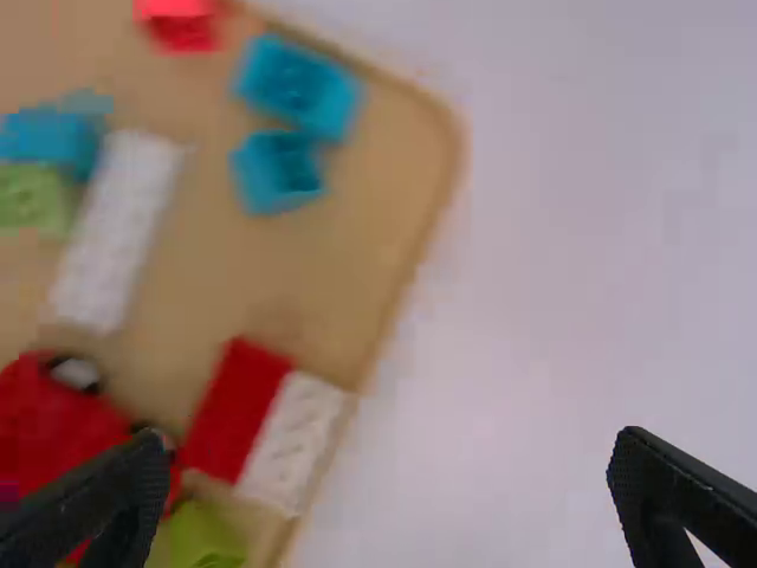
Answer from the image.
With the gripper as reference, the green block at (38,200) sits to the left.
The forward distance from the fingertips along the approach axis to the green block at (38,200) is 136 millimetres.
